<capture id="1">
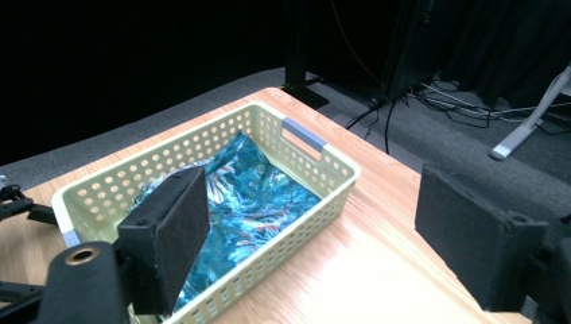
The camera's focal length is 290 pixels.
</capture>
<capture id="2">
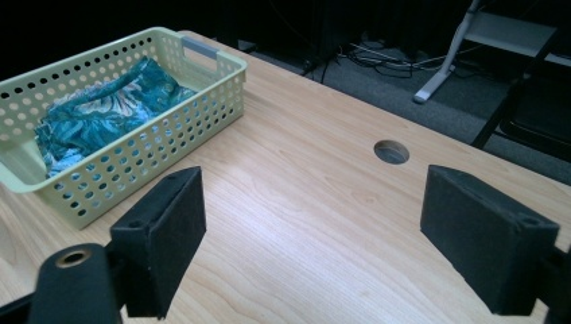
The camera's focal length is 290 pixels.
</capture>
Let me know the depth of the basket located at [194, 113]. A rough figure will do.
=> about 37 cm
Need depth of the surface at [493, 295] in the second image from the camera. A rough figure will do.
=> about 7 cm
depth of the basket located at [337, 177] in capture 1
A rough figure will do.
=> about 39 cm
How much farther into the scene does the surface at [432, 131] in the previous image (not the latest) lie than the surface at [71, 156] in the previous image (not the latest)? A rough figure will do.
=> about 26 cm
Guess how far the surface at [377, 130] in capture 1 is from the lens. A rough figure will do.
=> about 161 cm
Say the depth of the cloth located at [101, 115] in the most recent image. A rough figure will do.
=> about 41 cm
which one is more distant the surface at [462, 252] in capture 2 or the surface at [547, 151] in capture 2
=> the surface at [547, 151] in capture 2
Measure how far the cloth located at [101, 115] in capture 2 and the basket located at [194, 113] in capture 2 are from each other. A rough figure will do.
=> about 15 cm
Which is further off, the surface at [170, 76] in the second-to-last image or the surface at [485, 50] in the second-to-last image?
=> the surface at [485, 50] in the second-to-last image
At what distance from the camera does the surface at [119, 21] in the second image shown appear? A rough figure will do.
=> about 133 cm
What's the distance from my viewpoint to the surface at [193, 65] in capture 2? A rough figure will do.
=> about 47 cm
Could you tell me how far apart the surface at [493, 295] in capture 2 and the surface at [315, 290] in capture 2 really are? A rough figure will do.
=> about 23 cm
